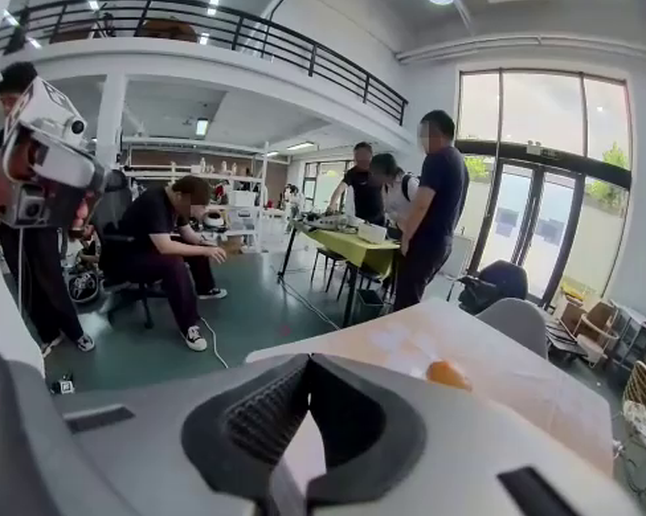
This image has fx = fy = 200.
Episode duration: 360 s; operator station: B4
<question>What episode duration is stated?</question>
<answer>The stated episode duration is 360 s.</answer>
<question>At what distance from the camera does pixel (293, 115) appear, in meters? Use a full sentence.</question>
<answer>The image puts pixel (293, 115) at a depth of 3.67 meters.</answer>
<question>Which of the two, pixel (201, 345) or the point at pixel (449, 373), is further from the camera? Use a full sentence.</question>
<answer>Comparing how far pixel (201, 345) and the point at pixel (449, 373) are from the camera, the farther is pixel (201, 345).</answer>
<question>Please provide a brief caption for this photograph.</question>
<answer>People in a robotics workshop</answer>
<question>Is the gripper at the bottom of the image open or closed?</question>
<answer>The gripper appears to be closed, as its jaw tips are touching or nearly touching.</answer>
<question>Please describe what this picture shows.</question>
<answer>The picture shows a wide-angle view from a gripper in a spacious indoor workshop, with one person seated, several others standing, and tables covered in cloth beneath a railed upper level.</answer>
